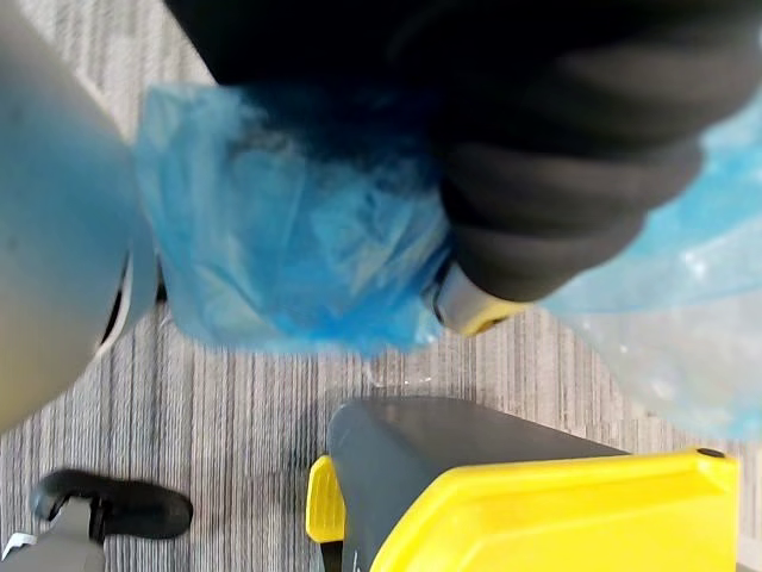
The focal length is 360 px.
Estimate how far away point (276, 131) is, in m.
0.085
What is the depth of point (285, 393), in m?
0.547
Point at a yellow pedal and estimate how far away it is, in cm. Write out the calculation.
Location: (326, 513)
Edge pixels: (325, 455), (325, 542)
Apparent span = 542 - 455 = 87 px
True span ≈ 12.1 cm
Depth = focal length * true span / apparent span = 360 * 12.1 / 87 = 50.1 cm
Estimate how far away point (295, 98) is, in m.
0.079
